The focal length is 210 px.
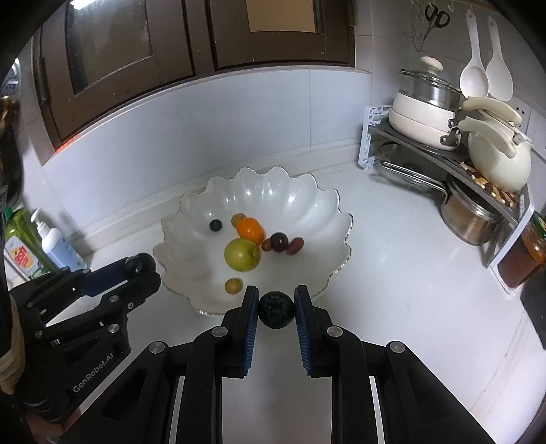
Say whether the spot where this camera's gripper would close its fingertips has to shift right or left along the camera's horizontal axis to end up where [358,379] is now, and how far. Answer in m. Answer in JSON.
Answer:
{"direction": "right", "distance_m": 0.025}

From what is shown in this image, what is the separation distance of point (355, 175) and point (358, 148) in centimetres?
9.2

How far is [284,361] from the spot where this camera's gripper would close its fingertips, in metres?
0.145

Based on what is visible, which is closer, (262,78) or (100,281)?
(100,281)

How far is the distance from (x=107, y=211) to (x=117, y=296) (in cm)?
37.5

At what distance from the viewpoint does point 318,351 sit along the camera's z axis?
7.1 centimetres

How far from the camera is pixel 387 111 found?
387 mm

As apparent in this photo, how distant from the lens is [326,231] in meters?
0.315

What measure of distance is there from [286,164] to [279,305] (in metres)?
0.397

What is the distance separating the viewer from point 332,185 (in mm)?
448

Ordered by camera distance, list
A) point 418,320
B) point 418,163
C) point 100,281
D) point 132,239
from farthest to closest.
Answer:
1. point 418,163
2. point 132,239
3. point 418,320
4. point 100,281

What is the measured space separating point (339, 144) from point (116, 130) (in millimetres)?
502

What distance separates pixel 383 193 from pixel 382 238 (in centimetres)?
14.0

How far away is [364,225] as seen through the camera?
0.359 metres

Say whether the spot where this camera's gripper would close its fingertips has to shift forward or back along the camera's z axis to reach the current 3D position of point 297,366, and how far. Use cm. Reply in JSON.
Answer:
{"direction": "forward", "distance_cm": 8.3}

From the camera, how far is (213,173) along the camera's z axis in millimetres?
412

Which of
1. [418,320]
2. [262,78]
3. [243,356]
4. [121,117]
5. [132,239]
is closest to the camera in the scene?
[243,356]

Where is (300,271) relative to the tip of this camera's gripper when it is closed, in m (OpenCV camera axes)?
(0.034, 0.015, 0.163)

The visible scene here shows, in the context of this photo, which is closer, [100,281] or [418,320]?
[100,281]

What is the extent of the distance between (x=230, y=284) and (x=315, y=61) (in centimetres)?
51.1

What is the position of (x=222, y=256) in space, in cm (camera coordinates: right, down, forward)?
(-8.6, 3.4, 32.8)

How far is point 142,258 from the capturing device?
0.140 m

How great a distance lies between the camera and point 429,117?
26.8 centimetres

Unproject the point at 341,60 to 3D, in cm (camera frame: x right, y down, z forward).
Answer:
(16.7, -44.2, 37.9)

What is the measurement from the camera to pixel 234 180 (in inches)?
14.99

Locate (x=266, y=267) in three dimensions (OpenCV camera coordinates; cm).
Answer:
(-1.5, 4.8, 30.7)

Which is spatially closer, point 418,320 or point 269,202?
point 418,320
